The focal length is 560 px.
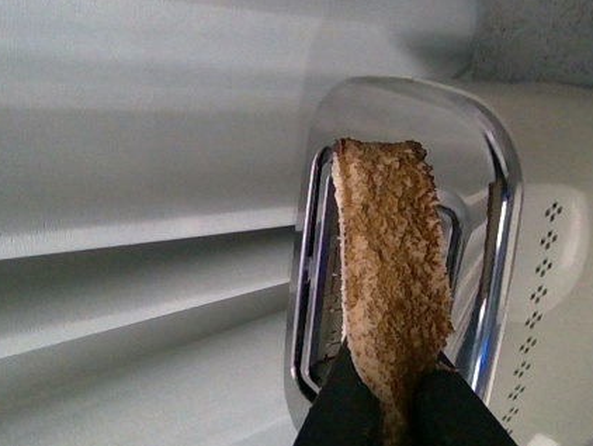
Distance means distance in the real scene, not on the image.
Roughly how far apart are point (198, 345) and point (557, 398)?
9.96 inches

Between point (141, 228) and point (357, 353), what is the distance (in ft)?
1.01

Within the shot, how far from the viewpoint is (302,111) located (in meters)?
0.44

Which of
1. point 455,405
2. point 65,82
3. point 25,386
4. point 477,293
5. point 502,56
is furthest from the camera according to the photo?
point 502,56

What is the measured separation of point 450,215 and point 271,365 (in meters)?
0.25

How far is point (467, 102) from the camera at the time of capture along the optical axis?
0.25m

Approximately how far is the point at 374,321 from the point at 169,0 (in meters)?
0.29

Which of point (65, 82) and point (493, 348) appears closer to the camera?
point (493, 348)

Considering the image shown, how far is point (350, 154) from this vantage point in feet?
0.30

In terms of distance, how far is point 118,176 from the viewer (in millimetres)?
376

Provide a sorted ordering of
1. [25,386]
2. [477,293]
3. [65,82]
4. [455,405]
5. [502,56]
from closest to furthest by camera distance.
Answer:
[455,405], [477,293], [65,82], [25,386], [502,56]

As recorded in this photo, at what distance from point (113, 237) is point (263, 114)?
0.15 meters

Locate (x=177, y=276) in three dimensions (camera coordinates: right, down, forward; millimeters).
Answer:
(-84, 38, 402)

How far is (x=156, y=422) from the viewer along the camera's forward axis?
1.324 ft

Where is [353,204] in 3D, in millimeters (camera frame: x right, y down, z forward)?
(9, -3, 88)

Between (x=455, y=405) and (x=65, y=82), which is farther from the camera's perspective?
(x=65, y=82)

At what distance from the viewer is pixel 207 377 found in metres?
0.43

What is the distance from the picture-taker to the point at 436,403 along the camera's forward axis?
0.247 feet

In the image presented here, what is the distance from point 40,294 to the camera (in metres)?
0.36

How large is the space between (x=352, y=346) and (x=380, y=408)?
1.1cm

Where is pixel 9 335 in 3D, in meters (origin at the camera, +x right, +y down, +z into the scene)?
(-0.170, 0.066, 0.340)

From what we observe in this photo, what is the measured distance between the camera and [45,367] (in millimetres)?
384

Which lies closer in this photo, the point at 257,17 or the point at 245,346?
the point at 257,17
